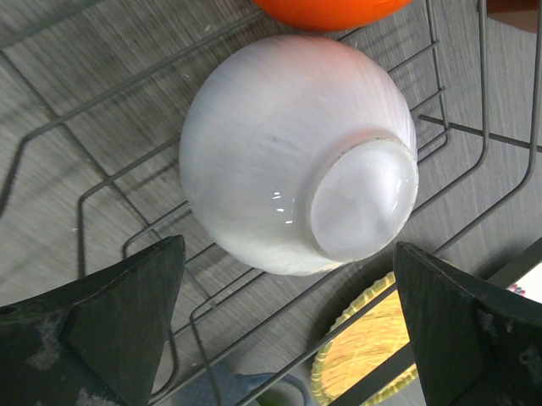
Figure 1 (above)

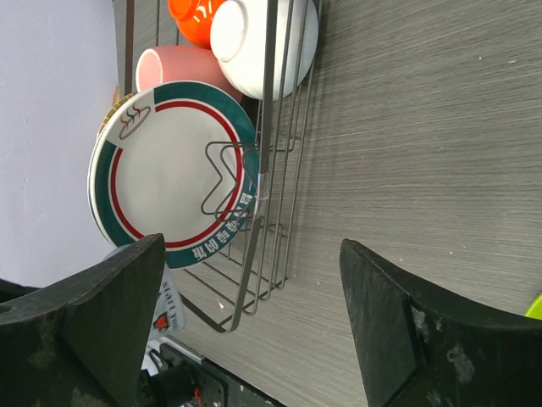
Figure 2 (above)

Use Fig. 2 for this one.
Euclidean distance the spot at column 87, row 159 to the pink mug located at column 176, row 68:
50.6 cm
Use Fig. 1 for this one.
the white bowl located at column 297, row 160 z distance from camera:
13.2 cm
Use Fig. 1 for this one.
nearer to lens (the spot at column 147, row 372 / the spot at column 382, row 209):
the spot at column 147, row 372
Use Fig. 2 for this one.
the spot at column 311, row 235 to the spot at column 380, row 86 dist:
16.9 cm
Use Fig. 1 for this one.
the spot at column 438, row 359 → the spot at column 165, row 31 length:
17.1 cm
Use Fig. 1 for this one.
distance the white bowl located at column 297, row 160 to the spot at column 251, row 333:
18.1 cm
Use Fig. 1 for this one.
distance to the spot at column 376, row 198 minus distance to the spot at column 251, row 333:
-13.1 cm
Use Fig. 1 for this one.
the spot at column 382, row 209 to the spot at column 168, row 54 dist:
12.2 cm
